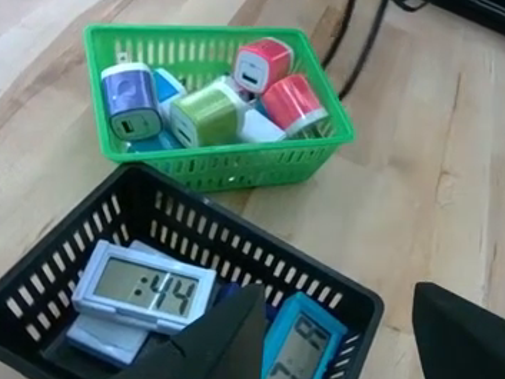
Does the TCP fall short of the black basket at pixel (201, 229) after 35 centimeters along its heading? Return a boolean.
False
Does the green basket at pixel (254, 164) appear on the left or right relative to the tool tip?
Left.
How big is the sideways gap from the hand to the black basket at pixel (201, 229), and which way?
Left: 6.6 centimeters.
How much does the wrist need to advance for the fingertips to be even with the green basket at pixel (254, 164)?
Around 19.0 centimeters.
